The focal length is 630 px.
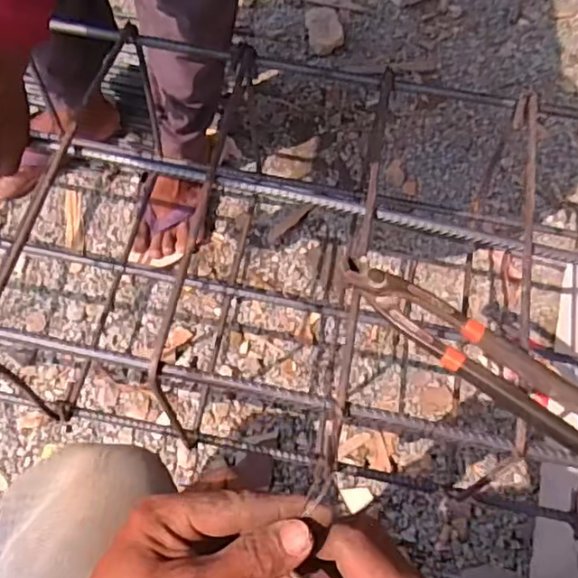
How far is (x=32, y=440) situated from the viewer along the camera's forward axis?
802 millimetres

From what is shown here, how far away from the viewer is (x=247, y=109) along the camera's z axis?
1.058 meters

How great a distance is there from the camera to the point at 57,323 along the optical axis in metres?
0.873

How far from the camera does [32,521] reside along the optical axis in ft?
1.622

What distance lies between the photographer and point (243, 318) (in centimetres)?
89.3

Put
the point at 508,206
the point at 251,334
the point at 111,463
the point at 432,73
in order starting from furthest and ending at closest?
the point at 432,73
the point at 508,206
the point at 251,334
the point at 111,463

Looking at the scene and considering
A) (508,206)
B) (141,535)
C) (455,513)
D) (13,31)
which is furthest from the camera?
(508,206)

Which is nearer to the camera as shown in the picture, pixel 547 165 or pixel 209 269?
pixel 209 269

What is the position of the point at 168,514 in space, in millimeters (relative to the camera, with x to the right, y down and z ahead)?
(-56, 105, 289)

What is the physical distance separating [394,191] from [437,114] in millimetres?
185

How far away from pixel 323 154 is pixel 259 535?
820mm

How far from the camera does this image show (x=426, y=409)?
84.0 cm

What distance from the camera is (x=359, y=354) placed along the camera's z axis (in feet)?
2.842

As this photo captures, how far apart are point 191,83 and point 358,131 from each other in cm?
35.7

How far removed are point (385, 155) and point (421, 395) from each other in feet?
1.360

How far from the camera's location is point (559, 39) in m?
1.179

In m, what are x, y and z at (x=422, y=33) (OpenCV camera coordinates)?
(0.244, -0.468, 1.161)

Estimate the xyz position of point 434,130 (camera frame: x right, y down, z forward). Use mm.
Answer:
(245, -266, 1063)

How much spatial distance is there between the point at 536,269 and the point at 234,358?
1.543ft

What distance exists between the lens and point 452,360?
43.7 cm

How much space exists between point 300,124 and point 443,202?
0.898 ft

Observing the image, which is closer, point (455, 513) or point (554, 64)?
point (455, 513)

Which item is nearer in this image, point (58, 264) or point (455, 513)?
point (455, 513)
